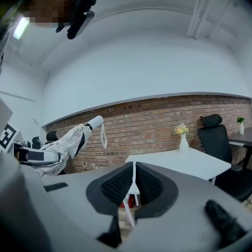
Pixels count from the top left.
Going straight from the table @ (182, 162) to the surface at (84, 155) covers 1349 mm.
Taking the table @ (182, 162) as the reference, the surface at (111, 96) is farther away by 412 mm.
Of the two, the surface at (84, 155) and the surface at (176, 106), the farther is the surface at (84, 155).
